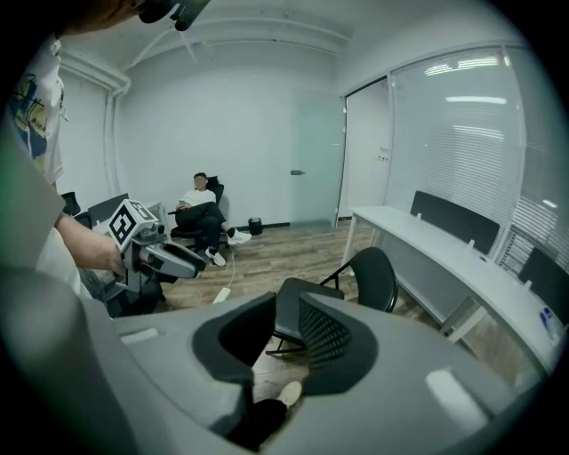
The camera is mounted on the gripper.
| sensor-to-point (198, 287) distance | 1.2 meters |
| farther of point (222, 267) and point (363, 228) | point (363, 228) |
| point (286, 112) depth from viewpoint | 1.6 meters |
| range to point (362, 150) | 2.2 meters |
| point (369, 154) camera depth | 2.3 meters |
